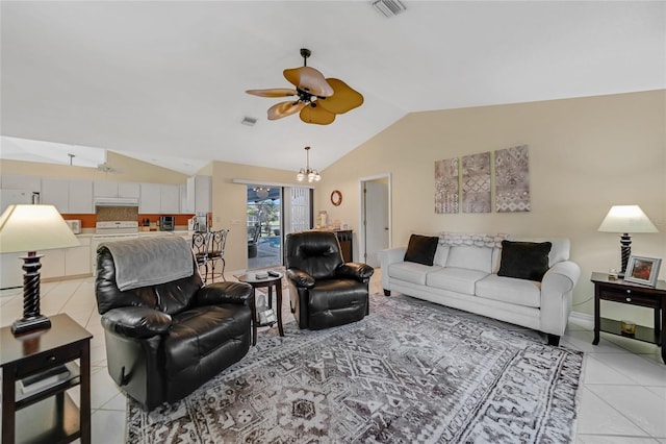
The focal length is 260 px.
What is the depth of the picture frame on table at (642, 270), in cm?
230.9
